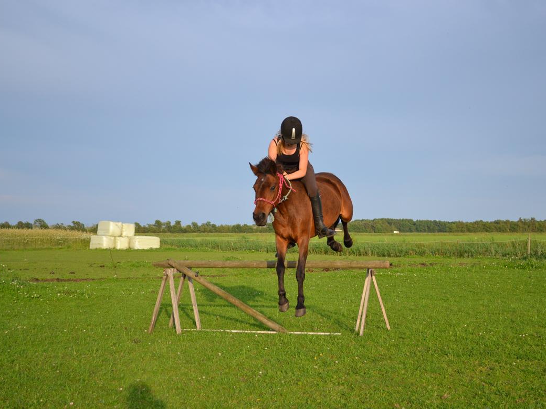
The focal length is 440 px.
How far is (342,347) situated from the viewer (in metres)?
7.19

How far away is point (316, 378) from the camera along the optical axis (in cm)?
569

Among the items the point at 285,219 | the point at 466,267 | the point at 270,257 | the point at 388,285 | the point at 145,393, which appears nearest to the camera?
the point at 145,393

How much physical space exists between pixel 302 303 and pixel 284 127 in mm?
2565

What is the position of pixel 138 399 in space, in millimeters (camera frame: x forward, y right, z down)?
(5073, -1520, 2220)

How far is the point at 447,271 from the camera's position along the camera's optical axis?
1961cm

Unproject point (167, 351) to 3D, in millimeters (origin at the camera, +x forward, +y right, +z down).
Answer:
(7090, -1670, 2341)

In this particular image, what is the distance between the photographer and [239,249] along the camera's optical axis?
136 ft

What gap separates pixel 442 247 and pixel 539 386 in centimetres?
2902

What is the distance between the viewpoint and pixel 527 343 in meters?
7.23

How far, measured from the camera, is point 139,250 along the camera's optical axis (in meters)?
39.2

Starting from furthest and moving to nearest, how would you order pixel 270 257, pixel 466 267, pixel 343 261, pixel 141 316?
pixel 270 257
pixel 466 267
pixel 141 316
pixel 343 261

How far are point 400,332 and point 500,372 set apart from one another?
251cm

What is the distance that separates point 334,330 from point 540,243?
24.8 m

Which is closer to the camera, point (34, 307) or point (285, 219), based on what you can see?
point (285, 219)

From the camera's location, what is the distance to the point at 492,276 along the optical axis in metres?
17.5

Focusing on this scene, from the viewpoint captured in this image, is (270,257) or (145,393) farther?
(270,257)

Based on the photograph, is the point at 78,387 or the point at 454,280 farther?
the point at 454,280

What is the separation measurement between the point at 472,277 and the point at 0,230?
40.8 m

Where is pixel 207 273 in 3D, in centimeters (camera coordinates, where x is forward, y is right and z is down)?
(2243, -329, 351)

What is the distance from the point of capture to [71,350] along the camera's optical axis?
7.14 metres

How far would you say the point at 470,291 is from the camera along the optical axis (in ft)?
46.0

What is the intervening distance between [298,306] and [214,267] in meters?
2.54
